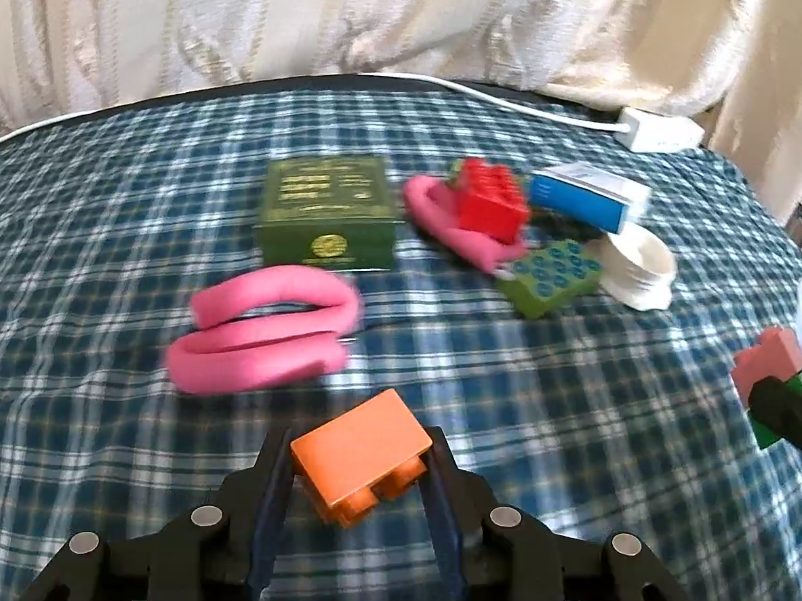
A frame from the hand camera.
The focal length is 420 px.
Prompt: Which is narrower when measured in real life, the orange brick located at 365,454 or the green block located at 553,274?
Response: orange brick

Prompt: If the green block located at 553,274 is your reference, is the orange brick located at 365,454 up or down in this image?
Response: down

Prompt: Against the orange brick located at 365,454, is the green block located at 553,274 positioned right or left in this shot?
Response: right

